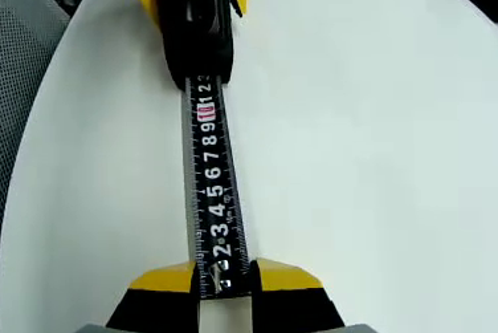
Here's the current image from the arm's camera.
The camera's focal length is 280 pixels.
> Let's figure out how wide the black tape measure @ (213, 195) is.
I'd put it at 2.4 cm.
